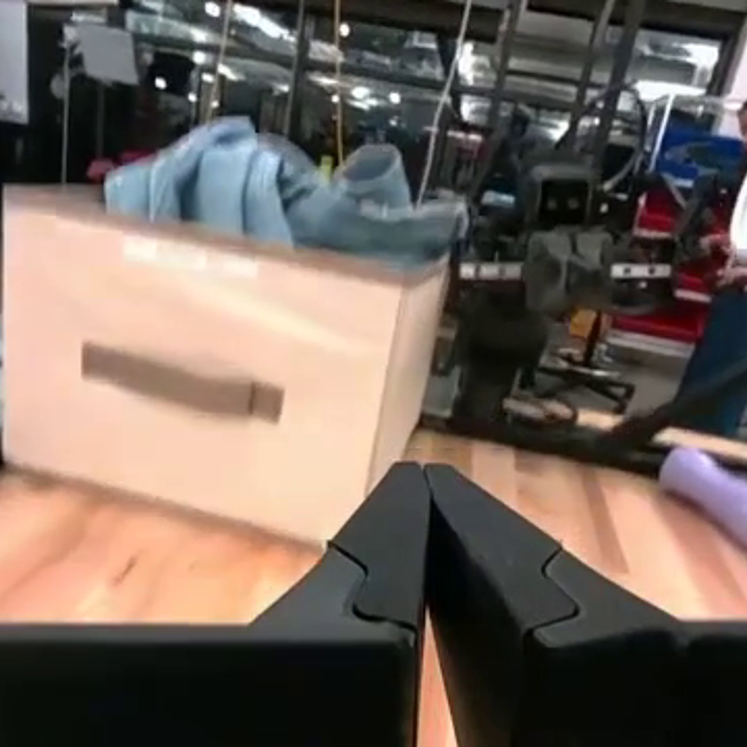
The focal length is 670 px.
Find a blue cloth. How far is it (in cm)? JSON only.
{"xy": [233, 179], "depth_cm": 48.9}
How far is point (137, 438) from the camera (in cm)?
48.2
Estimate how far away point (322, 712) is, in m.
0.04
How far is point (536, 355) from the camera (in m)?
0.71
